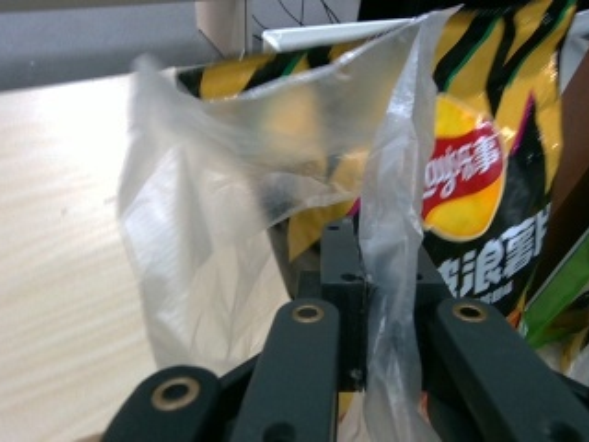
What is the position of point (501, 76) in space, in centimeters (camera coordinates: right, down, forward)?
(8.2, -5.8, 15.1)

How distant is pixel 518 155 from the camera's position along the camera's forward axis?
0.158 metres

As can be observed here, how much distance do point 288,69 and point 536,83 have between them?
0.347ft

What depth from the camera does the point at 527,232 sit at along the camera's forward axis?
0.166 meters

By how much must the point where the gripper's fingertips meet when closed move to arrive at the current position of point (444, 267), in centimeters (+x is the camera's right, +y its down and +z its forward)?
(4.2, 1.2, 4.8)

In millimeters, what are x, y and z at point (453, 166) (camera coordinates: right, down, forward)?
(62, -21, 151)

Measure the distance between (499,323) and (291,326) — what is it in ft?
0.118

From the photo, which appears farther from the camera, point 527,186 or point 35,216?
point 35,216

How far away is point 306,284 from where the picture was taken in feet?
0.303

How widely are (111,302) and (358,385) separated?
228 mm

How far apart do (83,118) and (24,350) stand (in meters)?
0.236

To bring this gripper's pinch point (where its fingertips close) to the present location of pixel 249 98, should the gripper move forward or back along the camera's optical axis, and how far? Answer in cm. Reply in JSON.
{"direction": "forward", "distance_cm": 2.7}

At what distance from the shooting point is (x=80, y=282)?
27.6cm

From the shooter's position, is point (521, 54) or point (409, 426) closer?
point (409, 426)

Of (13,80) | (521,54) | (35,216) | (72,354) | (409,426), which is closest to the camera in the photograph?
(409,426)

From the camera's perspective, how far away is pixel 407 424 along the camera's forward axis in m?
0.073

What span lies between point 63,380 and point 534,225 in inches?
10.14

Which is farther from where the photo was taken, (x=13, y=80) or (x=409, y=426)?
(x=13, y=80)

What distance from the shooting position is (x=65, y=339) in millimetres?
249

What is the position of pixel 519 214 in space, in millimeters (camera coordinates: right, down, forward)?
(97, -3, 162)

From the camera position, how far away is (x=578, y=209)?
0.225 meters

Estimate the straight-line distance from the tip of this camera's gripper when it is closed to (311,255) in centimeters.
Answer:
5.1

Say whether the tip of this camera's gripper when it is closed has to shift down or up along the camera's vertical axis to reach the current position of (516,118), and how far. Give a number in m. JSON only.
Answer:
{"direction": "up", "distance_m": 0.050}

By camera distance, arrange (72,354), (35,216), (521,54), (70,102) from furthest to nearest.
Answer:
(70,102) > (35,216) > (72,354) > (521,54)

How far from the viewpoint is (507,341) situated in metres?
0.061

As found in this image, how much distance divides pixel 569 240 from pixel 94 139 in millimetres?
393

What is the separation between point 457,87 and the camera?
147mm
